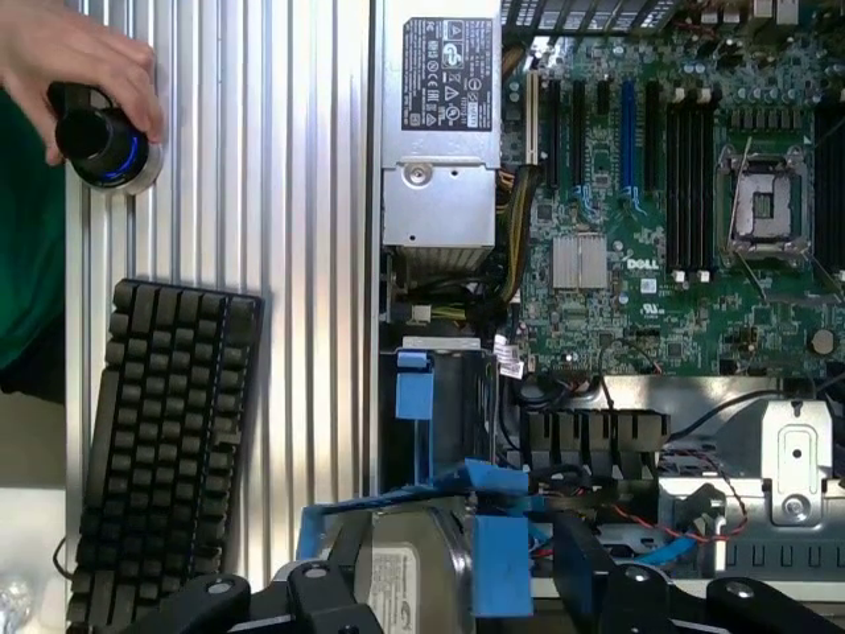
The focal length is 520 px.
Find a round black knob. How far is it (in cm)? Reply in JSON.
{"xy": [104, 143], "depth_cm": 39.3}
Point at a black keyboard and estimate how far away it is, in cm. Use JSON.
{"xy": [165, 436], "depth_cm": 41.8}
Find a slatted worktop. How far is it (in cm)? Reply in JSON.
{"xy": [305, 200], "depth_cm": 45.3}
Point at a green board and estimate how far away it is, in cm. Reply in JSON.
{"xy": [659, 200], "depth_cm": 42.5}
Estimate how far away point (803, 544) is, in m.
0.345
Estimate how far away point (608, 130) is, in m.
0.427
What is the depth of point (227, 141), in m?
0.454
